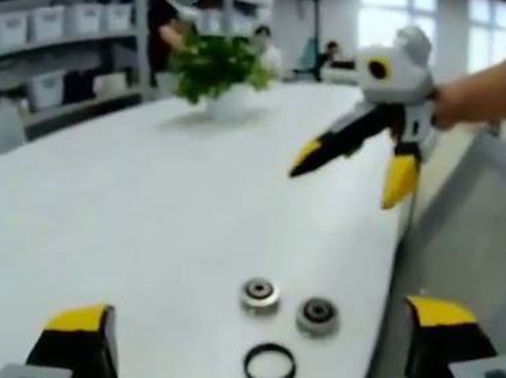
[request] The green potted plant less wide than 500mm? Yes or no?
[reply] Yes
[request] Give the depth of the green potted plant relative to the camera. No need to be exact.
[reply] Its depth is about 865mm.
